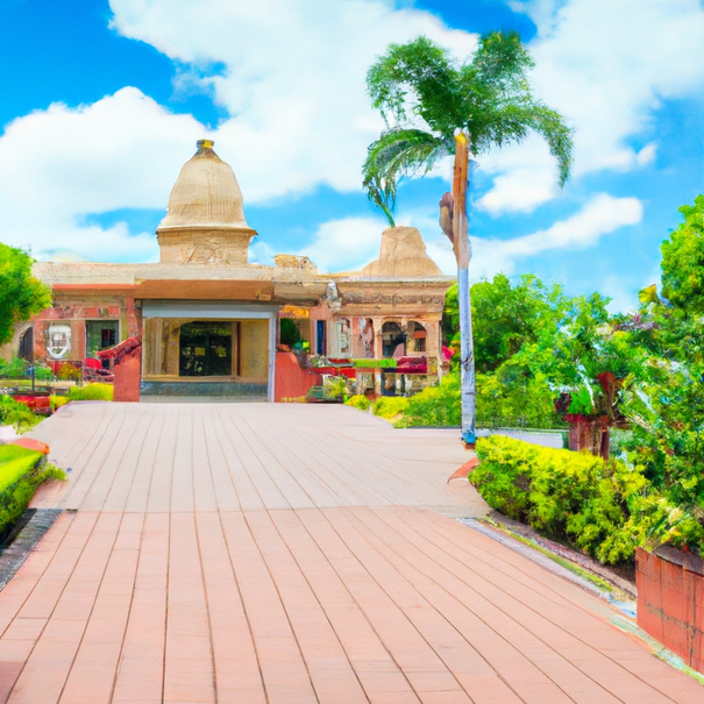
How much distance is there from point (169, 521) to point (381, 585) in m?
3.19

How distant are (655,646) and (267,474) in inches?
323

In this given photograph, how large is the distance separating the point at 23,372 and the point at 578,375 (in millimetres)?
29644

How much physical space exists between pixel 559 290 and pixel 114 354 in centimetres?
2219

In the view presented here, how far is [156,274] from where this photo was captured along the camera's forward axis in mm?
35375

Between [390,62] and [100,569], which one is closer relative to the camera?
[100,569]

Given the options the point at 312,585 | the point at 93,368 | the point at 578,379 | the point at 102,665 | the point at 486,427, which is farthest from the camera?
the point at 93,368

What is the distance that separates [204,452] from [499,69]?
316 inches

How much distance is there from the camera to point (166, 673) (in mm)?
4876

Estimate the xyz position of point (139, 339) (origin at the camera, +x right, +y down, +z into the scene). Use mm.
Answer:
(-6497, -407, 30799)

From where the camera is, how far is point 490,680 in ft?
15.8

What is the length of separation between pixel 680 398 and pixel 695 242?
19.2 m

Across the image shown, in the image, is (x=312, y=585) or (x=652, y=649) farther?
(x=312, y=585)

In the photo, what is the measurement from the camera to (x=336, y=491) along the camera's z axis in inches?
454

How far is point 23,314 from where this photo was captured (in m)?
29.4

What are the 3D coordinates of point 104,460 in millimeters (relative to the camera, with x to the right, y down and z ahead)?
(-3544, 1541, 14542)

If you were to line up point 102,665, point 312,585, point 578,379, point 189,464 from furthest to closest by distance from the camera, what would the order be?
point 189,464 → point 578,379 → point 312,585 → point 102,665

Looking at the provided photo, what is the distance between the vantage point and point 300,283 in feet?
103

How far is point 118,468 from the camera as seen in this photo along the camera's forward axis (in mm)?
13581

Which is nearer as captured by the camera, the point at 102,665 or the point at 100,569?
the point at 102,665

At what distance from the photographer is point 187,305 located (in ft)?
101

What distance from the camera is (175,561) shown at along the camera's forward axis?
756 centimetres

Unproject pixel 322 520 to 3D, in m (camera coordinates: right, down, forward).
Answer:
(-0.27, 1.58, 9.50)
